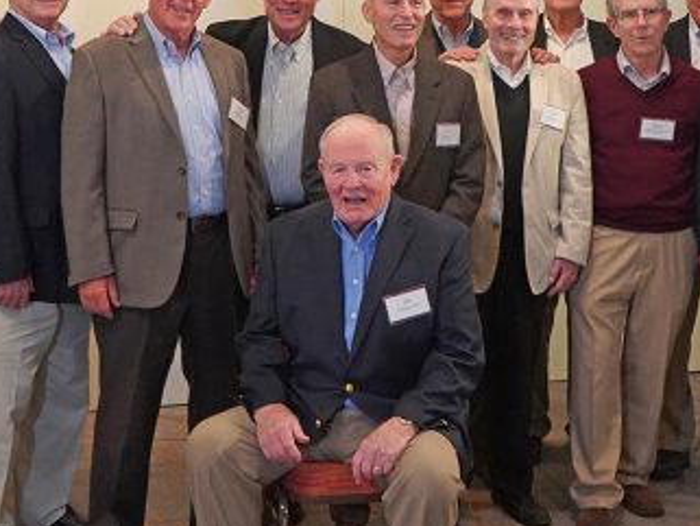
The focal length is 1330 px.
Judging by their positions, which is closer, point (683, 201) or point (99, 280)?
point (99, 280)

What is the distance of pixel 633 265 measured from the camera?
13.5ft

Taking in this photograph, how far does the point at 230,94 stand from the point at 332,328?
0.77m

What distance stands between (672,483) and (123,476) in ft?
6.84

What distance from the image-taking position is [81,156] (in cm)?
334

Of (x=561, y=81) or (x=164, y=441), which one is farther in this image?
(x=164, y=441)

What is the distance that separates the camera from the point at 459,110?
3.82 m

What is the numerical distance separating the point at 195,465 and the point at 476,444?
150cm

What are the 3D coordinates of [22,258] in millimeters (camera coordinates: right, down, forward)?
(-852, -11, 3436)

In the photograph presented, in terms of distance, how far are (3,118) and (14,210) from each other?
236 mm

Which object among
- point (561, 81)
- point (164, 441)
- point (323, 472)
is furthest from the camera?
point (164, 441)

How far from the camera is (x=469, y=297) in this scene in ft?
10.5

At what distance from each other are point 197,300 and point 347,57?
2.81ft

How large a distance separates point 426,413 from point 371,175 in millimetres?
568

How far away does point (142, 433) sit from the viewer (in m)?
3.51

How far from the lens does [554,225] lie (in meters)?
4.04

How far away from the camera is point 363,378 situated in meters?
3.18

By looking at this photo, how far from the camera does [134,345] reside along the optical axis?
3449mm

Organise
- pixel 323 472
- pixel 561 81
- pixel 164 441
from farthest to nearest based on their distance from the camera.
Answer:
pixel 164 441
pixel 561 81
pixel 323 472

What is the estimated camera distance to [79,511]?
4245mm

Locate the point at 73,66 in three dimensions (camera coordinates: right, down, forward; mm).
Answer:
(-715, -506, 3412)

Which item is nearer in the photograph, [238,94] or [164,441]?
[238,94]

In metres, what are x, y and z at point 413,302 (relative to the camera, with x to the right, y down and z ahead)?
(0.15, 0.09, 3.15)
